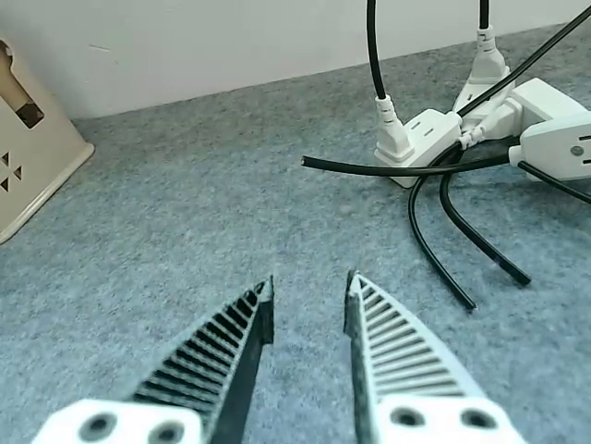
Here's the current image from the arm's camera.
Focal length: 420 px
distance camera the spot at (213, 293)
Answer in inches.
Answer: 9.7
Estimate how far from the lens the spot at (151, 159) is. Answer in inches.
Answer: 15.6
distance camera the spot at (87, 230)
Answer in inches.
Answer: 13.4
